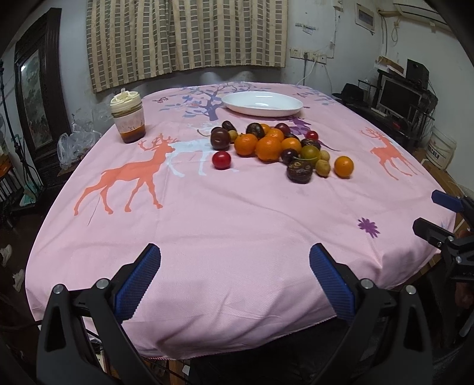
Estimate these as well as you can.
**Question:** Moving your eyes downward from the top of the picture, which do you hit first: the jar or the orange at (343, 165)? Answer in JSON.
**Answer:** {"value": "the jar"}

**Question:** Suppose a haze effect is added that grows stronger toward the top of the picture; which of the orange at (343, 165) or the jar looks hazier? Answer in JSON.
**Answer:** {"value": "the jar"}

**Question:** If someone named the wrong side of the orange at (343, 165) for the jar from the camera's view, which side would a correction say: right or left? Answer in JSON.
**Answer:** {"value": "left"}

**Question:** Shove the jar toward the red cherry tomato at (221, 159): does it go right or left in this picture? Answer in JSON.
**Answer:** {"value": "right"}

